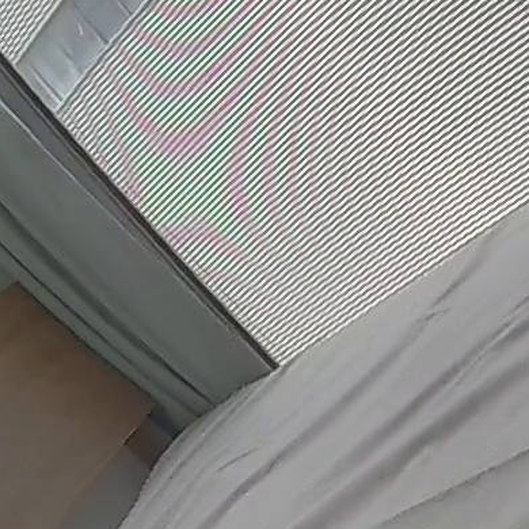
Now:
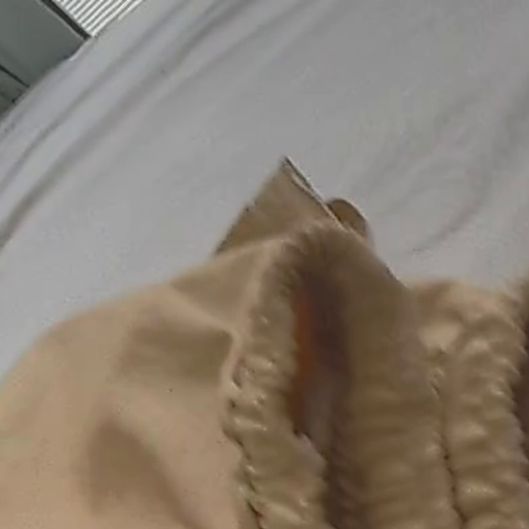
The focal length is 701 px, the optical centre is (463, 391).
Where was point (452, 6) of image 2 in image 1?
out of view
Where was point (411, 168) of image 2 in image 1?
out of view
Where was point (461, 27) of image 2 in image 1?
out of view
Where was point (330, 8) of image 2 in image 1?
out of view
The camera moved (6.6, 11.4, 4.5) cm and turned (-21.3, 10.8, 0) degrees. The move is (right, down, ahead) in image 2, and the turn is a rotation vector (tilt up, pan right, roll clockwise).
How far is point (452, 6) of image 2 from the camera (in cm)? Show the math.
In image 1: out of view, so can't triangulate
Depth ≈ 30.1 cm
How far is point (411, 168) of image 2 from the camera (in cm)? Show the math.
In image 1: out of view, so can't triangulate
Depth ≈ 24.0 cm
